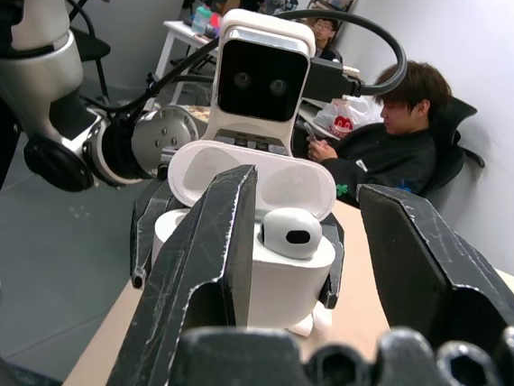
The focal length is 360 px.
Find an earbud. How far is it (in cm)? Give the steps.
Location: (291, 232)
Endpoints: (261, 225), (320, 239)
Span in pixels = √((320 - 261)² + (239 - 225)²) = 61 px
True span ≈ 2.0 cm
Distance from the camera = focal length × true span / span in pixels = 360 × 2.0 / 61 = 11.8 cm
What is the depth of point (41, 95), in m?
0.28
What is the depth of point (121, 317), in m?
0.30
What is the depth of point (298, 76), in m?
0.16
